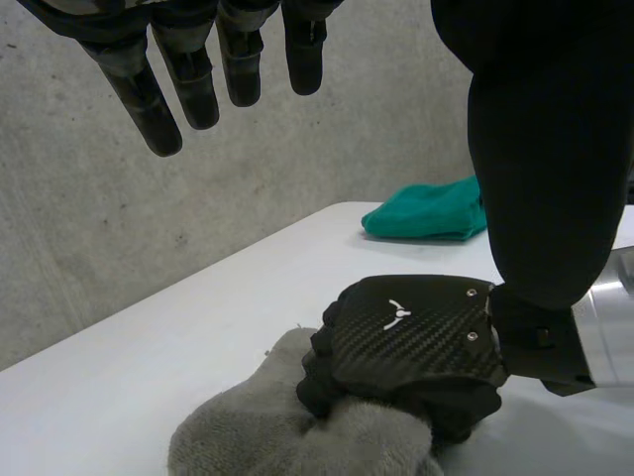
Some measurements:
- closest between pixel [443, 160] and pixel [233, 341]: pixel [233, 341]
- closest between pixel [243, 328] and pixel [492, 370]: pixel [492, 370]
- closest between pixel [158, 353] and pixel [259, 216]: pixel [158, 353]
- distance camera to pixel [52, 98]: 579 millimetres
